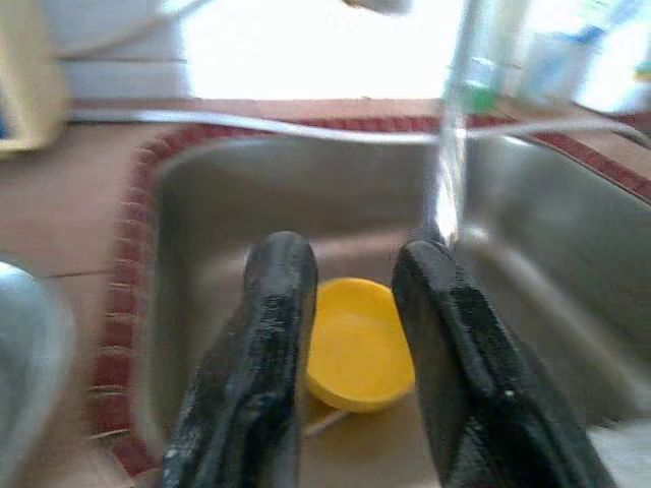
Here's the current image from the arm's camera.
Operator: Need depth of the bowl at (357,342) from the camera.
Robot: roughly 12.7 in
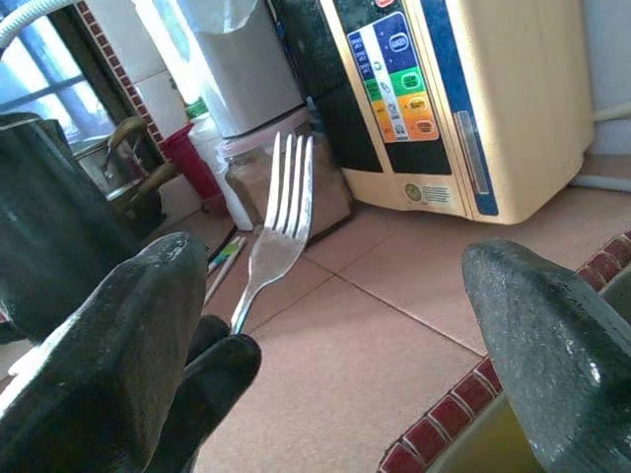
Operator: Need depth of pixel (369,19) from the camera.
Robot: roughly 11.9 in
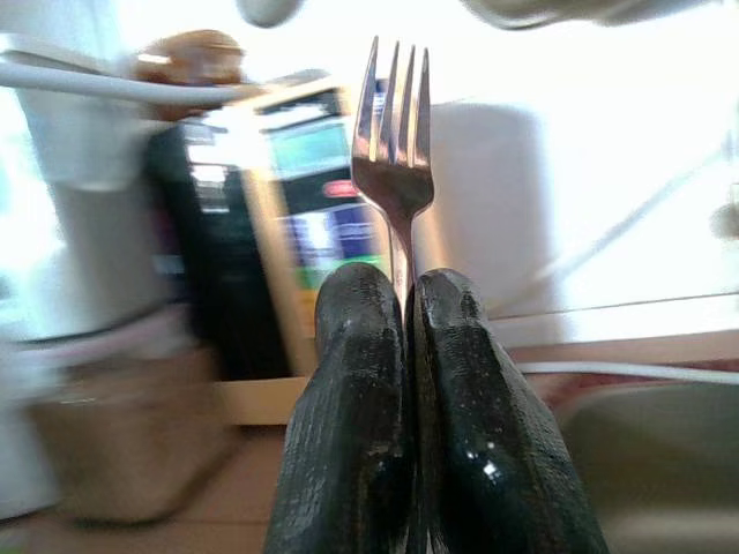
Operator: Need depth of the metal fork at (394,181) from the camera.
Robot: roughly 5.2 in
